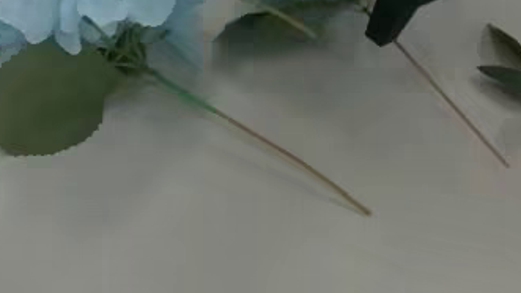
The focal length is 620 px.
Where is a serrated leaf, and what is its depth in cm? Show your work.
Location: (48, 96)
Edges: (11, 155), (74, 55)
Span in the image = √((74 - 11)² + (155 - 55)²) = 118 px
Physical span ≈ 8.0 cm
Depth = focal length · physical span / span in the image = 620 · 8.0 / 118 = 42.0 cm
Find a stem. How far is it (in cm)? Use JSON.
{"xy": [158, 76], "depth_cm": 45.1}
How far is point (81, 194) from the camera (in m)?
0.414
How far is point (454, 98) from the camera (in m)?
0.537
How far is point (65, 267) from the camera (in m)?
0.385
